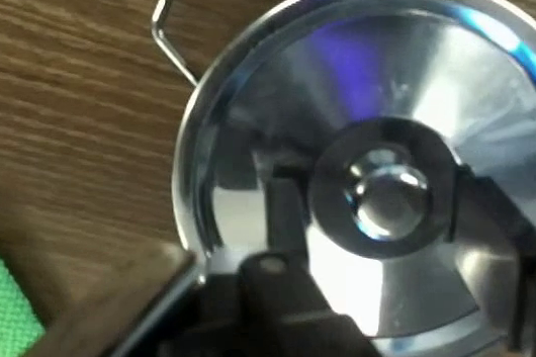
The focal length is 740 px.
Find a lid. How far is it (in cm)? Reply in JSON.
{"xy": [392, 74], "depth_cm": 17.8}
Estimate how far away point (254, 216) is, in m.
0.184
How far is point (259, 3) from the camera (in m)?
0.202
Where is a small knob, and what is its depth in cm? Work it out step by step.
Location: (388, 193)
Edge pixels: (375, 148), (401, 237)
Apparent size = √((401 − 375)² + (237 − 148)²) = 93 px
Physical size ≈ 2.2 cm
Distance = focal length × physical size ÷ apparent size = 740 × 2.2 ÷ 93 = 17.5 cm
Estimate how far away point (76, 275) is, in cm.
22.7
